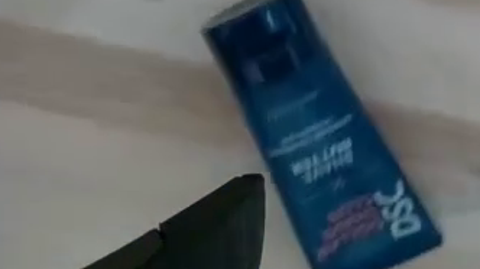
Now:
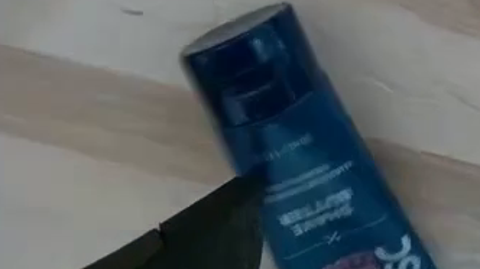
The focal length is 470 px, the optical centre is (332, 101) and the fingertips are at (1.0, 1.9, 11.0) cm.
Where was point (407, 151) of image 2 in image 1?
[398, 106]
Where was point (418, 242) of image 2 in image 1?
[410, 186]
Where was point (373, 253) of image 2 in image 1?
[372, 198]
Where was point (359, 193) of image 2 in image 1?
[358, 144]
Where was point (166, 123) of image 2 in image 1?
[187, 91]
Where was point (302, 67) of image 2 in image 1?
[307, 36]
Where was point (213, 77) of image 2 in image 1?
[232, 46]
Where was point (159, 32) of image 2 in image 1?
[177, 12]
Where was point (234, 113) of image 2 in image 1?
[251, 76]
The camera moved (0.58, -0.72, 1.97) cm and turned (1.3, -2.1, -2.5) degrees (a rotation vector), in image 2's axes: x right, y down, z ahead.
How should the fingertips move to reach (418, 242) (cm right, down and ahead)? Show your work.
Same point in image 1: (410, 186)
Lens distortion: small
With the camera's turn undone = (410, 186) rotated by (-1.3, 2.1, 2.5) degrees = (424, 201)
Parallax in y = 201 - 242 = -41 px
Pixels from centre = 201 - 101 = 100 px
Depth = (focal length · move down - pixels from centre · move ahead) / parallax = (470 · (-0.72) - 100 · 1.97) / (-41) = (-338.4 - 197) / (-41) = -535.4 / (-41) = 13.1 cm
Right of the camera = (x - centre x) · depth / focal length = (418 - 332) · 13.1 / 470 = 2.4 cm
Down from the camera = (y - centre y) · depth / focal length = (242 - 101) · 13.1 / 470 = 3.9 cm
Offset = (right, down, depth) - fingertips = (2.4, 3.9, 13.1) - (1.0, 1.9, 11.0) = (1.4, 2.0, 2.1) cm
Between the fingers? no
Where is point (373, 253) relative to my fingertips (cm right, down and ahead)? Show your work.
Same point in image 1: (372, 198)
Lens distortion: small
With the camera's turn undone = (372, 198) rotated by (-1.3, 2.1, 2.5) degrees = (385, 212)
Parallax in y = 212 - 253 = -41 px
Pixels from centre = 212 - 101 = 111 px
Depth = (focal length · move down - pixels from centre · move ahead) / parallax = (470 · (-0.72) - 111 · 1.97) / (-41) = (-338.4 - 218.67) / (-41) = -557.07 / (-41) = 13.6 cm
Right of the camera = (x - centre x) · depth / focal length = (373 - 332) · 13.6 / 470 = 1.2 cm
Down from the camera = (y - centre y) · depth / focal length = (253 - 101) · 13.6 / 470 = 4.4 cm
Offset = (right, down, depth) - fingertips = (1.2, 4.4, 13.6) - (1.0, 1.9, 11.0) = (0.2, 2.5, 2.6) cm
Between the fingers? no
